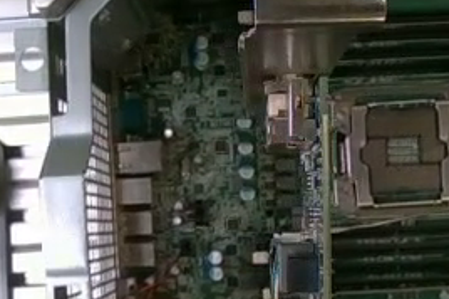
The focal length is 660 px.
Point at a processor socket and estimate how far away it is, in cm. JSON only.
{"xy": [404, 138], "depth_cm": 38.3}
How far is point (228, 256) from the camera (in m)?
0.386
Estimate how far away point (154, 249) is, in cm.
38.0
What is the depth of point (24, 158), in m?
0.410
